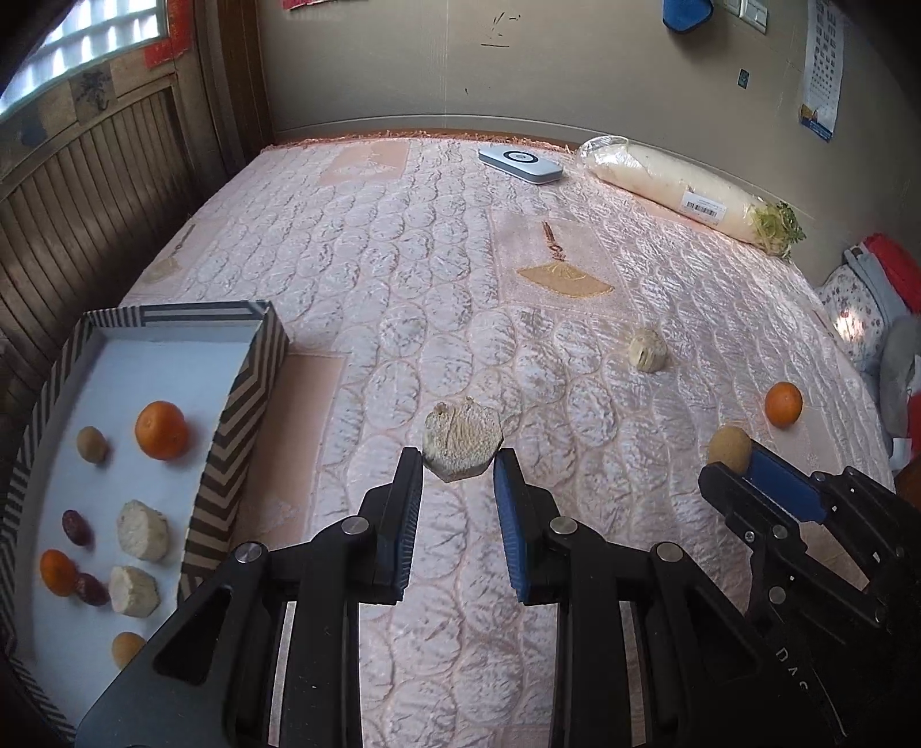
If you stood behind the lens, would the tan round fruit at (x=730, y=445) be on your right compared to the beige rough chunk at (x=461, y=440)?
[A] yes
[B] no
[A]
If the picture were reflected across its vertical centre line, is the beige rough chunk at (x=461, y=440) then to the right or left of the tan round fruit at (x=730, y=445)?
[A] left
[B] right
[B]
